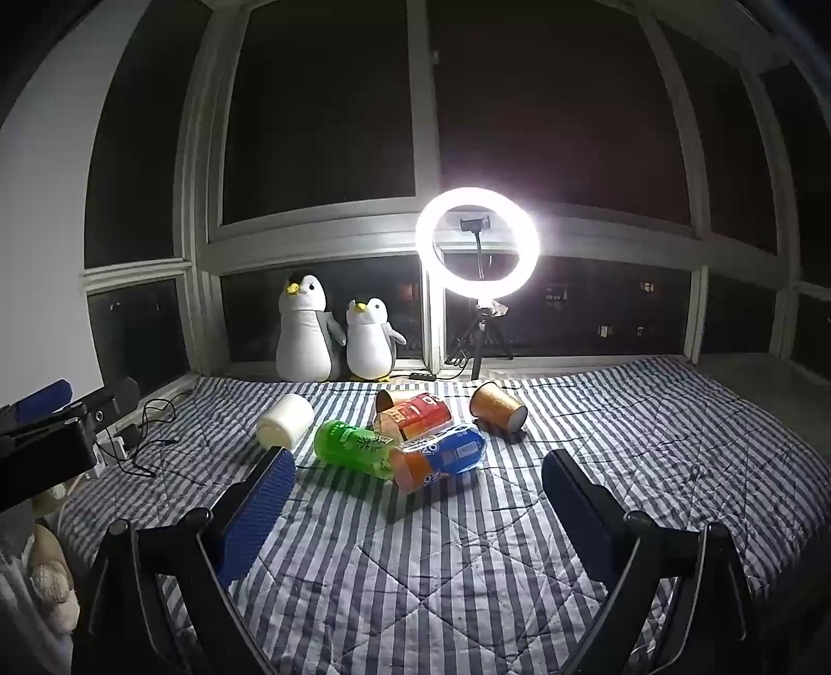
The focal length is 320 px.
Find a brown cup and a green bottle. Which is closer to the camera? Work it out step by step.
Brown cup: at (492, 404), depth ≈ 53.4 cm
Green bottle: at (342, 444), depth ≈ 43.4 cm
Compare the depths: 43.4 < 53.4
Closer: green bottle
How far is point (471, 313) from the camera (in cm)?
82.8
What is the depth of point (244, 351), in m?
0.953
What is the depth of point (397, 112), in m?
0.677
